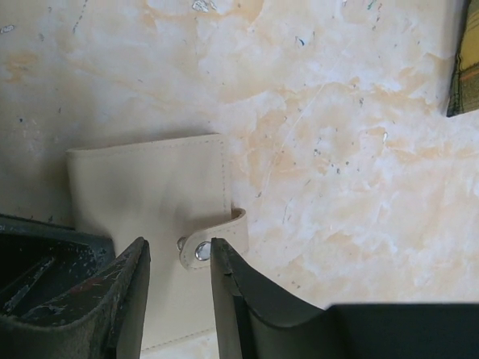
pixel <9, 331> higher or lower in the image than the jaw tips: Lower.
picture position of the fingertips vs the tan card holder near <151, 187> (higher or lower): Lower.
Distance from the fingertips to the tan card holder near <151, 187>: 30 millimetres.
